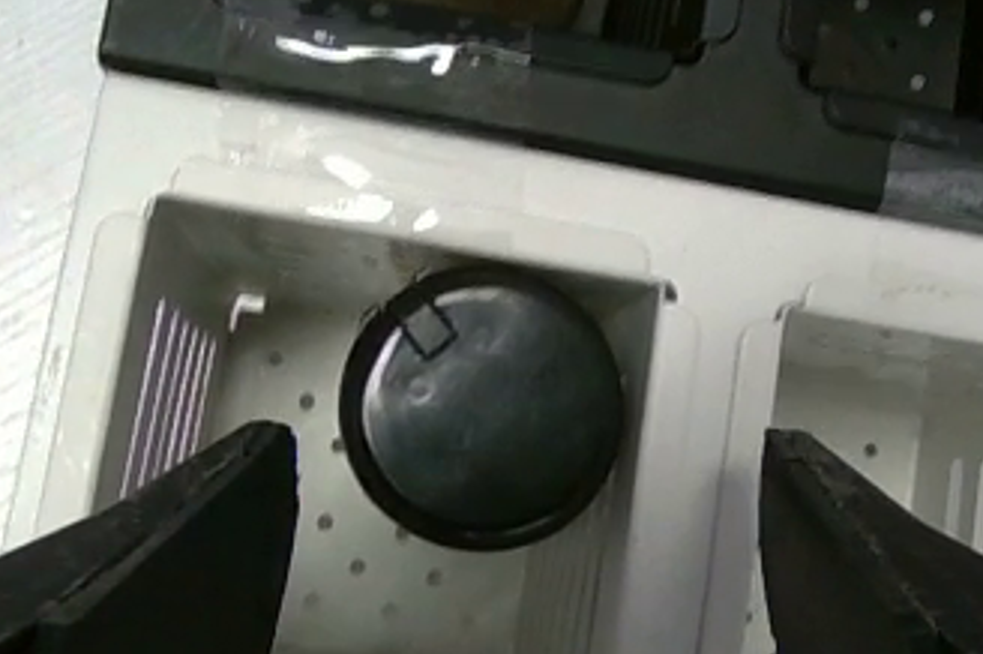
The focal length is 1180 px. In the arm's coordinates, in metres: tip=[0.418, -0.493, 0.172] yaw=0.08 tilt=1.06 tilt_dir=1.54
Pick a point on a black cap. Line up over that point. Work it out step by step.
Black cap: pixel (484, 412)
Where the gripper would land: (505, 456)
Offset right in the image ≈ -0.003 m
Offset up in the image ≈ 0.006 m
Image right, in the arm's axes = (cos(yaw), sin(yaw)) = (cos(0.08), sin(0.08)) = (0.997, 0.080)
Image up, in the arm's axes = (-sin(yaw), cos(yaw)) = (-0.080, 0.997)
Move = offset right · image right + offset up · image up = -0.003 · (0.997, 0.080) + 0.006 · (-0.080, 0.997) = (-0.003, 0.006) m
New position = tip + move = (0.418, -0.493) + (-0.003, 0.006) = (0.415, -0.487) m
Length of the move = √((-0.003)² + 0.006²) = 0.007 m
Lined up before moving (within 0.02 m)? 0.007 < 0.02, so yes
